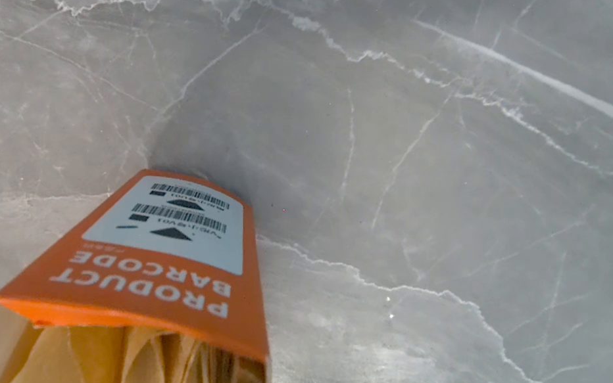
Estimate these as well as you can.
Question: Compute the norm of the vector from the spot at (x=610, y=264) to the spot at (x=441, y=255). [cm] A rough figure will do.
Answer: 6 cm.

Question: What distance separates the spot at (x=581, y=244) from the camera (cm)? A rough figure will do.
Answer: 20 cm.

Question: Compare the spot at (x=350, y=192) with the spot at (x=113, y=223): which one is closer to the camera?
Answer: The spot at (x=113, y=223).

Question: Check whether the distance from the camera to the spot at (x=610, y=264) is below 40 cm.
Answer: Yes.

Question: Estimate depth: the spot at (x=441, y=255). [cm] A rough figure will do.
Answer: 20 cm.

Question: Taking depth into account, what's the distance between the spot at (x=199, y=311) and the spot at (x=581, y=244) (cm)? A rough figure will do.
Answer: 17 cm.

